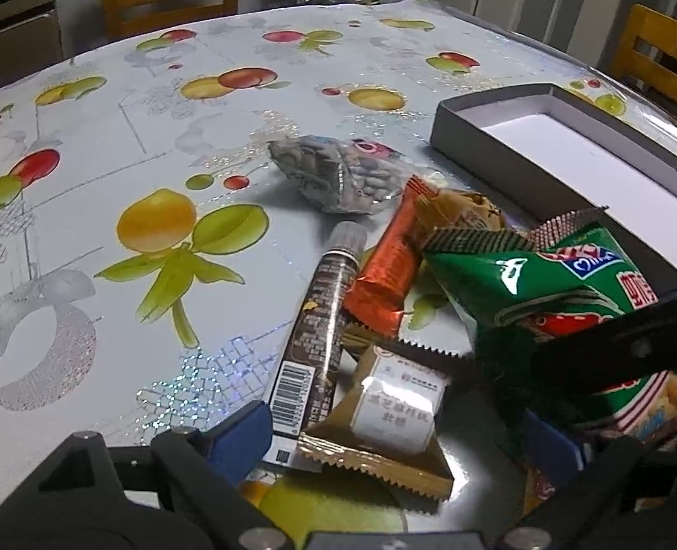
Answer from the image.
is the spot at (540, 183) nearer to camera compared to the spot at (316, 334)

no

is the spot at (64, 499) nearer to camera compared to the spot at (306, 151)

yes

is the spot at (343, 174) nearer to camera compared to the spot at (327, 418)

no

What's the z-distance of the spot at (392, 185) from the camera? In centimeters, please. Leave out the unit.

29.7

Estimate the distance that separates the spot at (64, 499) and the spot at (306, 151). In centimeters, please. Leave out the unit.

24.7

